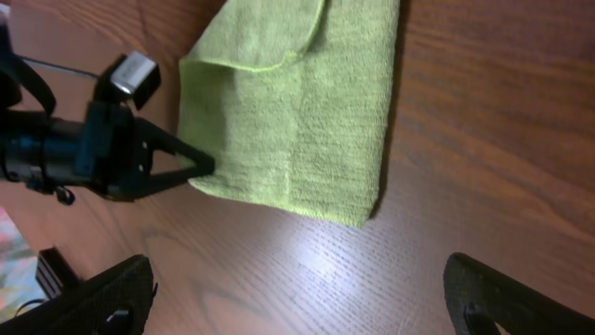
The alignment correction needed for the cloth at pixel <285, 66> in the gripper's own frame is 0.9 cm left and 4.2 cm up.
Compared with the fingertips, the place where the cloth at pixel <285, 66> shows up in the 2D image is higher.
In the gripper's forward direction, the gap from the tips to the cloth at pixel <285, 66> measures 19.4 cm.
